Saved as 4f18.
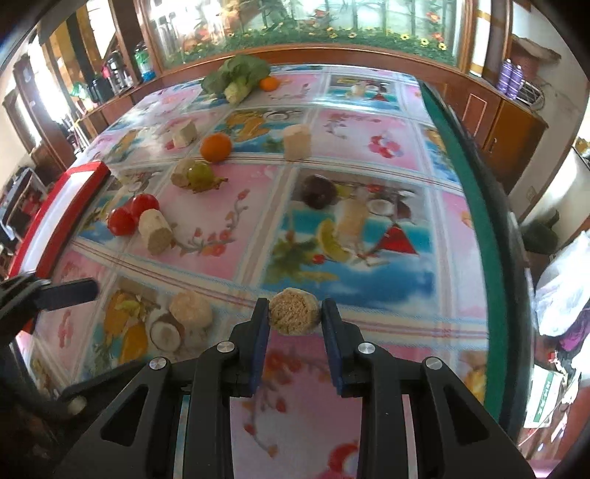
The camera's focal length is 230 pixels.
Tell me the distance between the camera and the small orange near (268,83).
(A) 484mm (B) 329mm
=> B
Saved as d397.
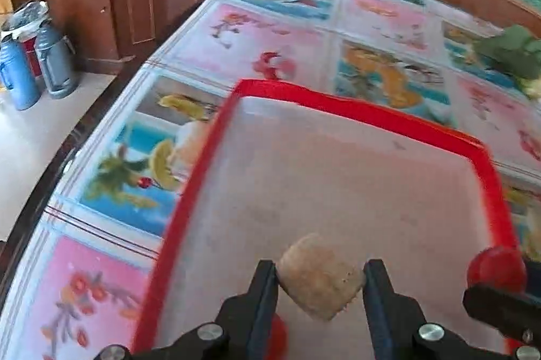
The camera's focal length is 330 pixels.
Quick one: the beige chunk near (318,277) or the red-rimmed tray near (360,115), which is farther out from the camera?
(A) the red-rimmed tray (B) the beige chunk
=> A
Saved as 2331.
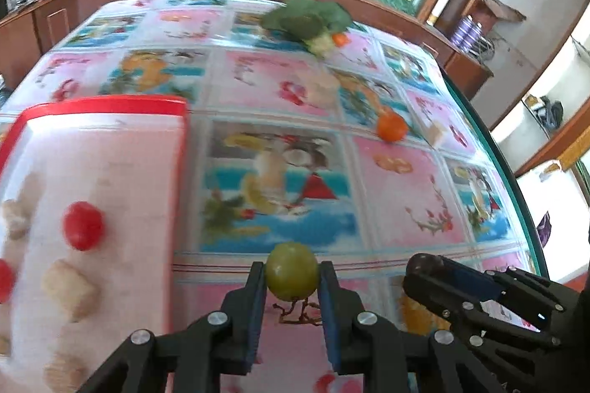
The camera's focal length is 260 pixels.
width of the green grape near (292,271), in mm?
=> 24mm
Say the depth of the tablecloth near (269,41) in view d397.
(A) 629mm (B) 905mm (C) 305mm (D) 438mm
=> C
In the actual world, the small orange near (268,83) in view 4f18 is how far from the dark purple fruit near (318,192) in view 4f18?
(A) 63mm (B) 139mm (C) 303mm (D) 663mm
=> C
